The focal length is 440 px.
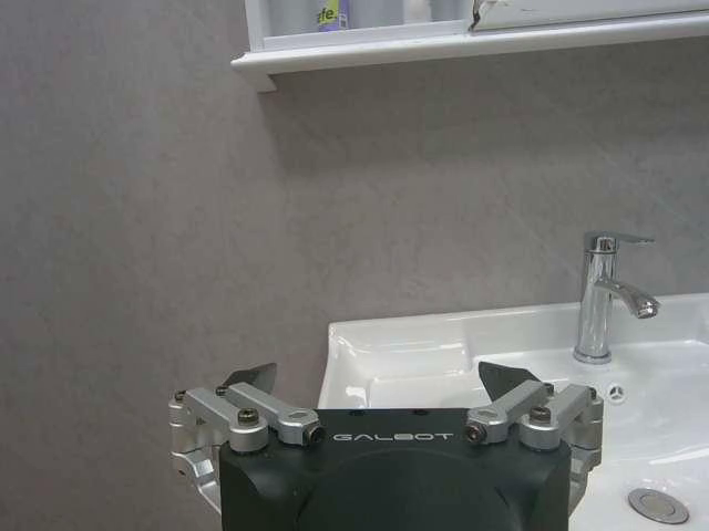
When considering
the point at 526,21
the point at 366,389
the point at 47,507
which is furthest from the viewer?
the point at 47,507

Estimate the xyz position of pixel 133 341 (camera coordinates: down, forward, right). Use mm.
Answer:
(115, 721, -367)

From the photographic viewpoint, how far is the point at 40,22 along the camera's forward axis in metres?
0.63

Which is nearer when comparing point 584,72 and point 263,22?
point 263,22

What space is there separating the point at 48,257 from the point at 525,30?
0.77m

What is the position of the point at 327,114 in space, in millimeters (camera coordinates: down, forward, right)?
(-234, 647, -41)

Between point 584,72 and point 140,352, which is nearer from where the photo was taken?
point 584,72

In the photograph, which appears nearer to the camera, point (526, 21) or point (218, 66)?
point (526, 21)

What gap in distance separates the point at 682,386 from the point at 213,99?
2.556ft

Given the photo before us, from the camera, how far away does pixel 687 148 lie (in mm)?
653

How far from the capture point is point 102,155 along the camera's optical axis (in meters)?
0.67

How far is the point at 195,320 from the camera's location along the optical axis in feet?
2.34

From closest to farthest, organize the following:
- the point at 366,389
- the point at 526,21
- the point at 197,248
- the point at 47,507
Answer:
the point at 526,21, the point at 366,389, the point at 197,248, the point at 47,507

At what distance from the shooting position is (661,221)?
0.67 meters

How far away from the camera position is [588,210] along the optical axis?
0.67 metres

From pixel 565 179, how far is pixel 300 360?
504mm

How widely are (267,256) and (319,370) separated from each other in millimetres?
207

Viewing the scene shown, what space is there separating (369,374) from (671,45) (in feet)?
2.12

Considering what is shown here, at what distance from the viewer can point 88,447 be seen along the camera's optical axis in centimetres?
76.0

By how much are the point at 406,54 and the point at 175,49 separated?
346 mm

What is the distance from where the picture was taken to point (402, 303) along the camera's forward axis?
0.70m

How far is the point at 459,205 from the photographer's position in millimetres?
671

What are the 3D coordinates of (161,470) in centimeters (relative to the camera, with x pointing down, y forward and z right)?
(35.1, 76.7, -34.2)
